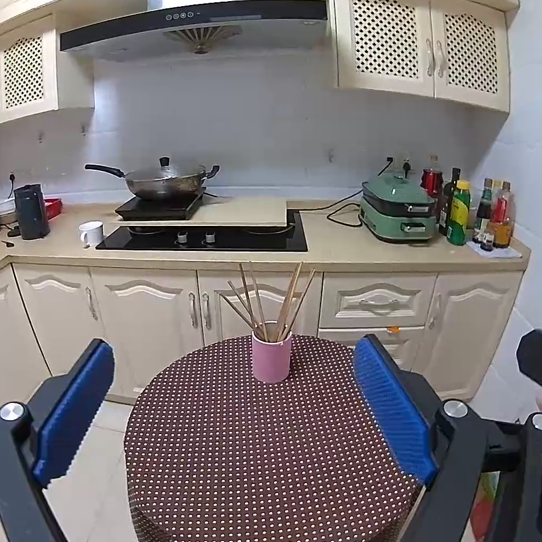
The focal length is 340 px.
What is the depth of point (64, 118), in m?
1.49
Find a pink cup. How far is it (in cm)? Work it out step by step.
Position in the image: (272, 358)
Opposite edges: (251, 358), (290, 358)
Apparent size = 290 - 251 = 39 px
Real size: about 7.8 cm
Distance = focal length * real size / apparent size = 340 * 7.8 / 39 = 68.0 cm
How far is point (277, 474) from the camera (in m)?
0.46
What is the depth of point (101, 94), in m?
1.43
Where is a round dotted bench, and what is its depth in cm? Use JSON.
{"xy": [264, 461], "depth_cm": 49.3}
